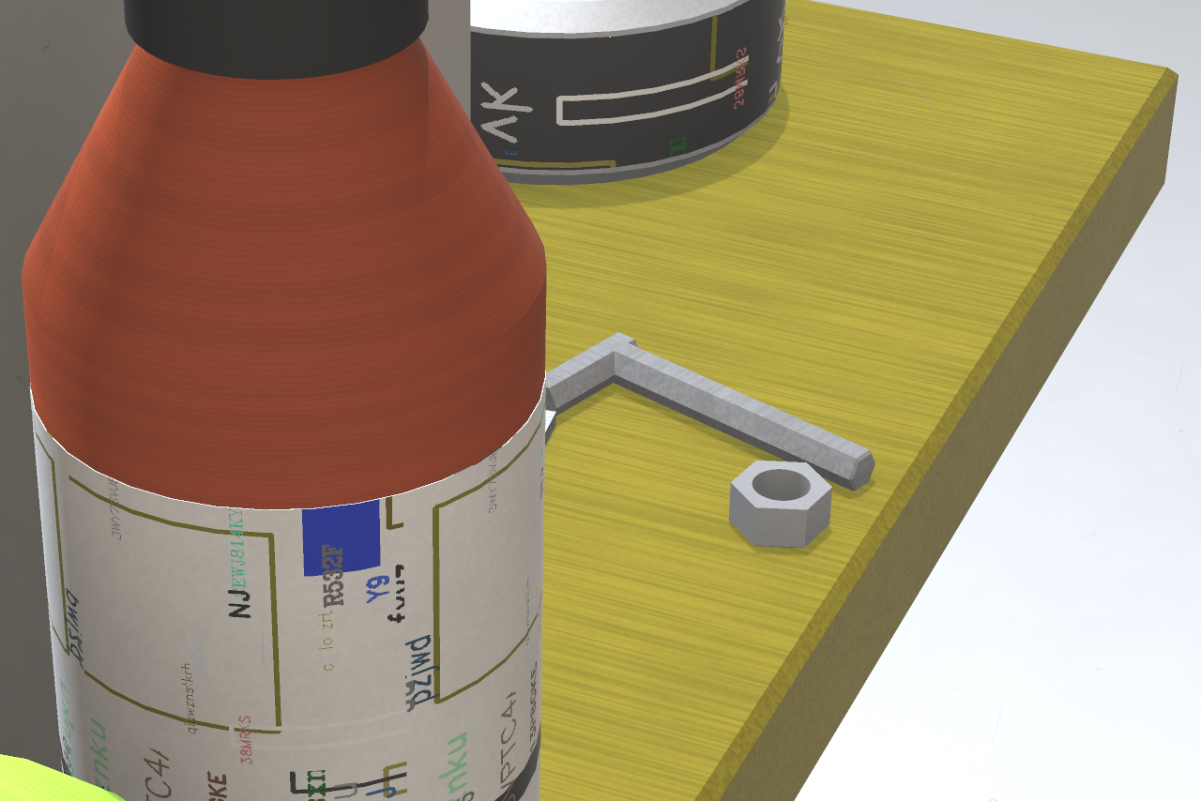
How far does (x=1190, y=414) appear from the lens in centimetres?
166.1

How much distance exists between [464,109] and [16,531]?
99mm

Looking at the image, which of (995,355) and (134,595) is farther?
(995,355)

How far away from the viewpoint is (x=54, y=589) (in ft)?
1.083

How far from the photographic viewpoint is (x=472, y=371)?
308 mm

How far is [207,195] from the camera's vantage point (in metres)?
0.299

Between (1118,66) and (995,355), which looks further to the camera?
(1118,66)

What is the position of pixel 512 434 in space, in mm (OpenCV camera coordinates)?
(-9, 4, 319)

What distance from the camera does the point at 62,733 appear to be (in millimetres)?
342

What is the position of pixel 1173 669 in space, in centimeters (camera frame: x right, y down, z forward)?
(26.9, 12.6, 146.1)

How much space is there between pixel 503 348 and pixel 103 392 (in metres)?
0.040

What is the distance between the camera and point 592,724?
41.3cm

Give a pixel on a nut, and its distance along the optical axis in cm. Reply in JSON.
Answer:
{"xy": [780, 504], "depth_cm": 44.7}

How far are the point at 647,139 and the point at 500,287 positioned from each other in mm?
234

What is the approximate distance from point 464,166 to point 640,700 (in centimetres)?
12.6

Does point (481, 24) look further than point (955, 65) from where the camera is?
No

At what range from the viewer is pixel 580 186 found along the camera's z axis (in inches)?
21.54

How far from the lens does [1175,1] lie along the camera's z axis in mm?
2132
